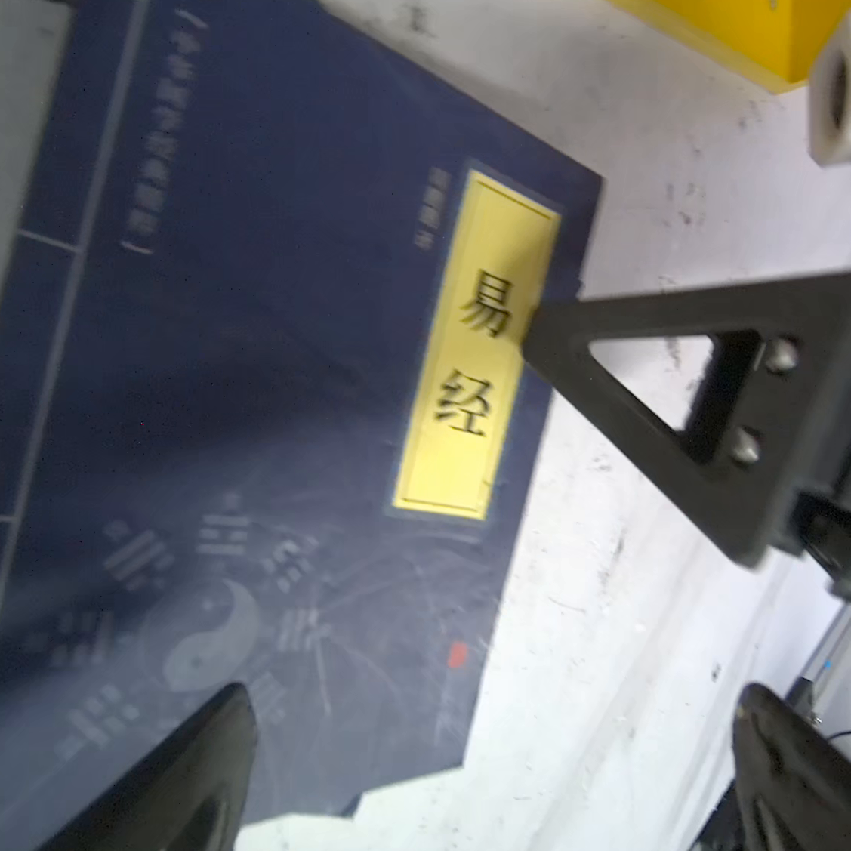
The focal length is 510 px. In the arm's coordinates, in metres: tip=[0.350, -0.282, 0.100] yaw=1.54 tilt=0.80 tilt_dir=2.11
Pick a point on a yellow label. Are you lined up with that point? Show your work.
Yellow label: at (505, 231)
Spot straight below the gripper: (329, 596)
Offset right in the picture ≈ 0.051 m
Offset up in the picture ≈ 0.104 m
Picture right, in the arm's axes = (cos(yaw), sin(yaw)) = (cos(1.54), sin(1.54)) = (0.031, 1.000)
Picture up, in the arm's axes = (-sin(yaw), cos(yaw)) = (-1.000, 0.031)
Move = offset right × picture right + offset up × picture up = 0.051 × (0.031, 1.000) + 0.104 × (-1.000, 0.031) = (-0.102, 0.054) m
New position = tip + move = (0.350, -0.282) + (-0.102, 0.054) = (0.248, -0.228) m
Length of the move = √((-0.102)² + 0.054²) = 0.115 m
Lined up (within 0.02 m)? 0.115 ≥ 0.02, so no
